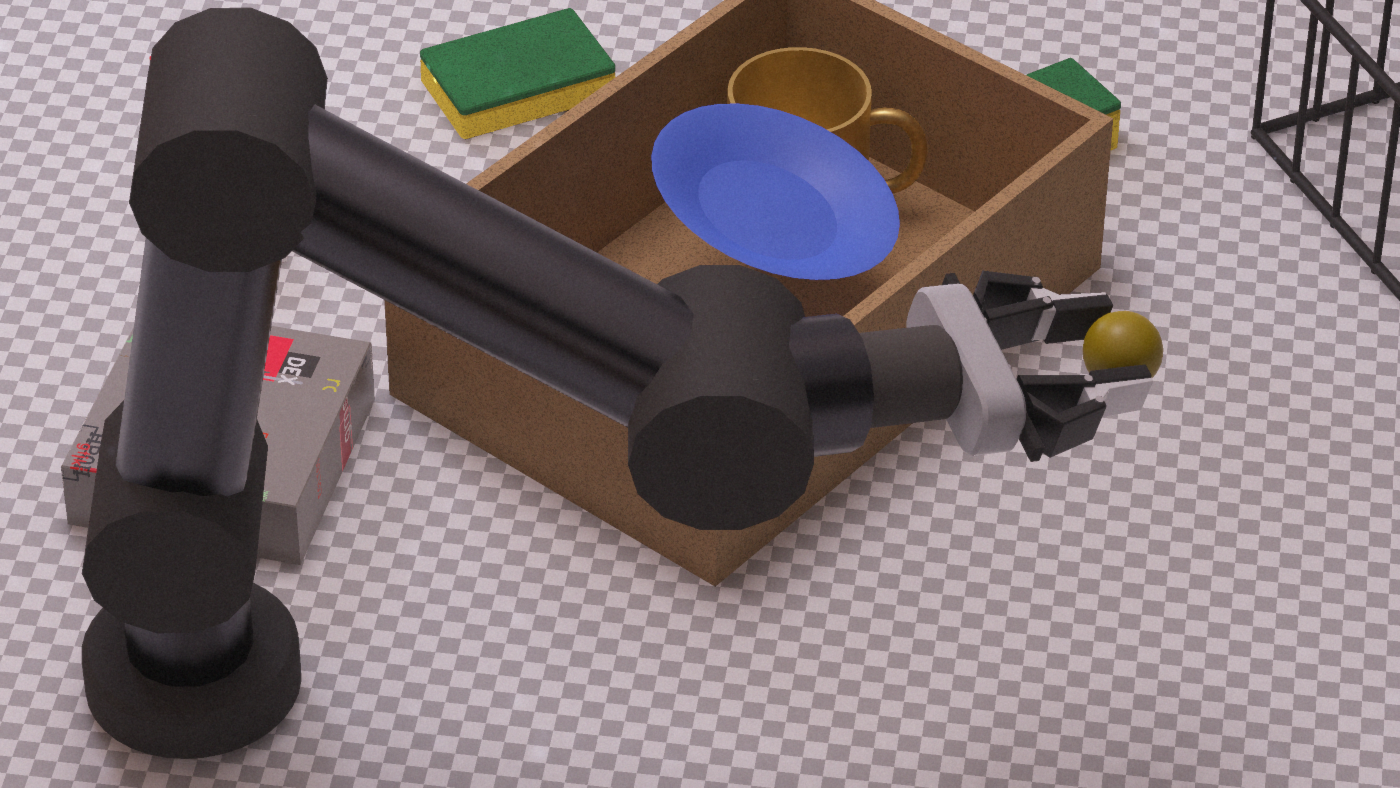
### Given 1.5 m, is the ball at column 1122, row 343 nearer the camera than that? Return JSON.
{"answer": false}

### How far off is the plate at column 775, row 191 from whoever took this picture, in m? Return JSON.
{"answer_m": 2.71}

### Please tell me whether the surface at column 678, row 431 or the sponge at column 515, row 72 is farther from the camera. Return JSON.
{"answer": "sponge at column 515, row 72"}

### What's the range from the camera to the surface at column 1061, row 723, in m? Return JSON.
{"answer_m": 2.50}

